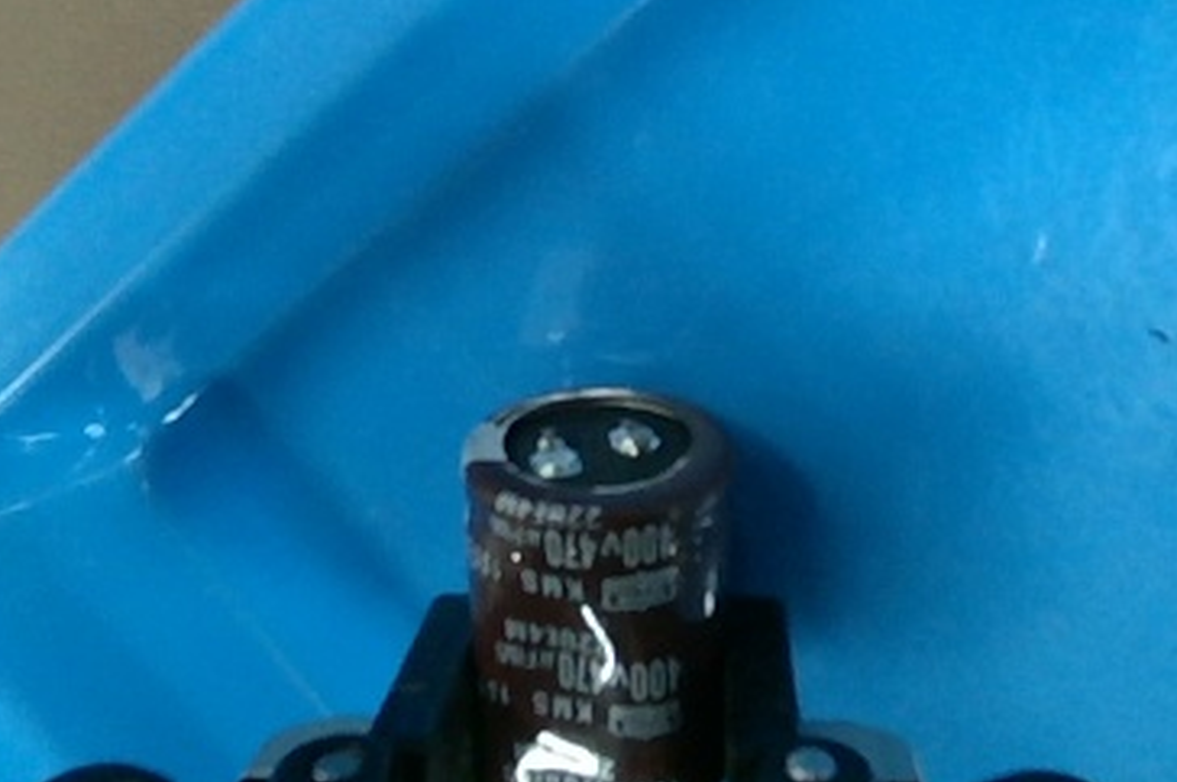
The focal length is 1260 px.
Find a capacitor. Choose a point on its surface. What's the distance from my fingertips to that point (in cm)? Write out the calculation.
Where the fingertips would meet: pixel (604, 713), depth ≈ 16.4 cm
Capacitor: pixel (596, 580), depth ≈ 13.1 cm
Forward = object depth − fingertip depth = 13.1 − 16.4 = -3.3 cm
Right of the fingertips ≈ 0.1 cm
Down from the fingertips ≈ -2.7 cm
Total distance = √(forward² + right² + down²) = √((-3.3)² + 0.1² + (-2.7)²) = 4.3 cm
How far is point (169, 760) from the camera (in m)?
0.16
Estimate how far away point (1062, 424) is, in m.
0.14
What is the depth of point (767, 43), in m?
0.14
